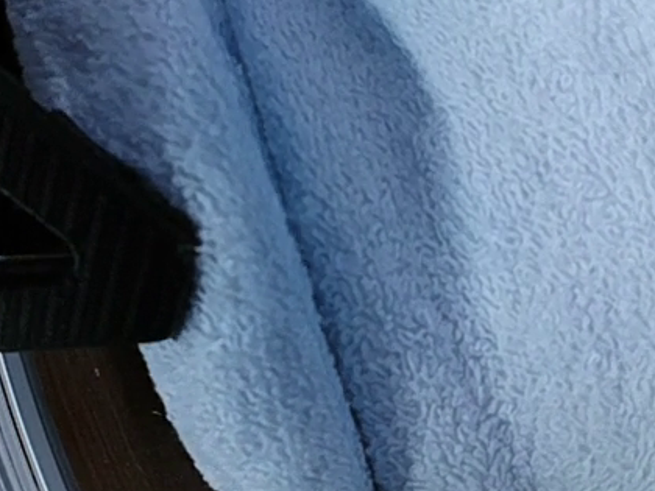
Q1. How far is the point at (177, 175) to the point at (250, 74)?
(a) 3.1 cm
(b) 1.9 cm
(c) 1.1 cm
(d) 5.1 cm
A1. (a)

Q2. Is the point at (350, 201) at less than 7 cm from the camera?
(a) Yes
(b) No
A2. (b)

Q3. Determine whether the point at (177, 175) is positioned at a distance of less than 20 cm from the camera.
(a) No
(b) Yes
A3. (b)

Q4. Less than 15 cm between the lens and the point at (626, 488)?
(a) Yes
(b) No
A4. (a)

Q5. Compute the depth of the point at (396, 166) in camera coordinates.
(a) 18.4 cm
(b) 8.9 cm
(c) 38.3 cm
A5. (b)

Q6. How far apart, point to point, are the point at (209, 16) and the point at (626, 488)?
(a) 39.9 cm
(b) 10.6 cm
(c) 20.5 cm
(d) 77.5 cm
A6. (b)

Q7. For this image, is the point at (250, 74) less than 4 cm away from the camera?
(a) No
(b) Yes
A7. (a)

